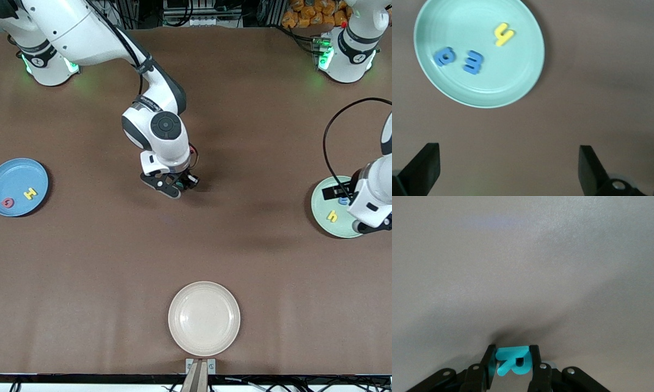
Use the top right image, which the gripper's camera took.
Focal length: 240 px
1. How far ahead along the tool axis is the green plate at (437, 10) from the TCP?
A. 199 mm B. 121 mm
A
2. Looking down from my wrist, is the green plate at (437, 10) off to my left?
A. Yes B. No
A
